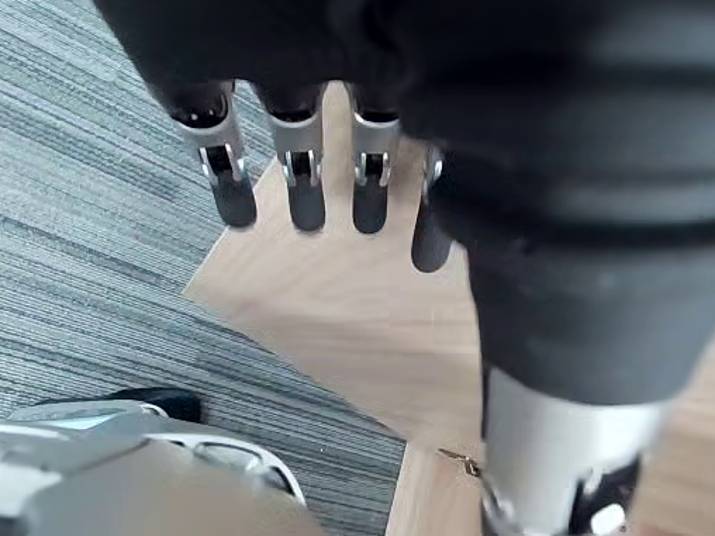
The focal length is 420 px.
Along the camera's viewing axis, the point at <52, 130> is 553mm out.
The floor seen at <35, 159> sits 538mm from the camera.
Taking depth into account, the point at <285, 439> and the floor seen at <35, 159> are 485mm apart.
From the viewpoint, the point at <269, 432> is farther than the point at <586, 535> by approximately 538mm.
The point at <285, 439> lies at roughly 605mm from the camera.
From where the picture was taken, the point at <178, 45> is about 66mm away.
In this image, the depth of the point at <24, 180> is roughly 528mm.
